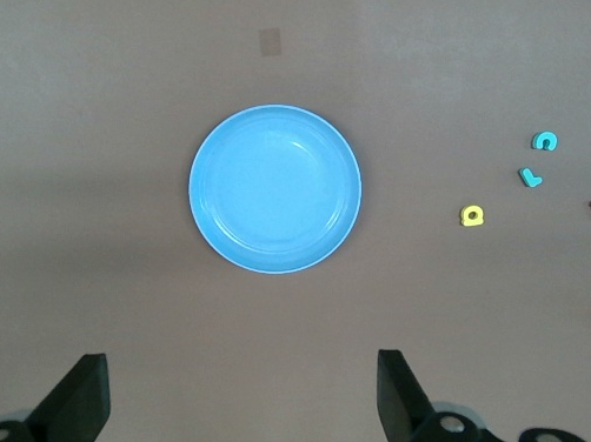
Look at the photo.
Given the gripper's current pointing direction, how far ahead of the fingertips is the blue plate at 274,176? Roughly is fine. 38 cm
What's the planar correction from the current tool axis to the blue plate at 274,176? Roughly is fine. right 1 cm; up 5 cm
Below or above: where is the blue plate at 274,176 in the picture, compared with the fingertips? above
